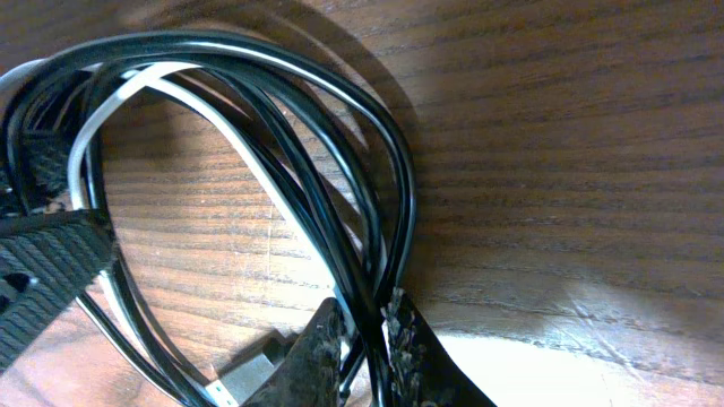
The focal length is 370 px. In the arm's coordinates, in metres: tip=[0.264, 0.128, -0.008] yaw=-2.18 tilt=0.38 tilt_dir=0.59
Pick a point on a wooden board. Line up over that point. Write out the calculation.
Wooden board: at (551, 96)
Where the gripper would land: (357, 336)
Offset right in the image ≈ 0.038 m
Offset up in the image ≈ 0.059 m
Image right, in the arm's axes = (cos(yaw), sin(yaw)) = (cos(-2.18), sin(-2.18)) = (-0.572, -0.820)
Image up, in the arm's axes = (-sin(yaw), cos(yaw)) = (0.820, -0.572)
Move = offset right * image right + offset up * image up = 0.038 * (-0.572, -0.820) + 0.059 * (0.820, -0.572) = (0.027, -0.065) m
New position = tip + move = (0.264, 0.128) + (0.027, -0.065) = (0.291, 0.063) m
Distance to move = sqrt(0.027^2 + (-0.065)^2) = 0.070 m
Lined up to begin with (within 0.02 m)? 0.070 >= 0.02, so no
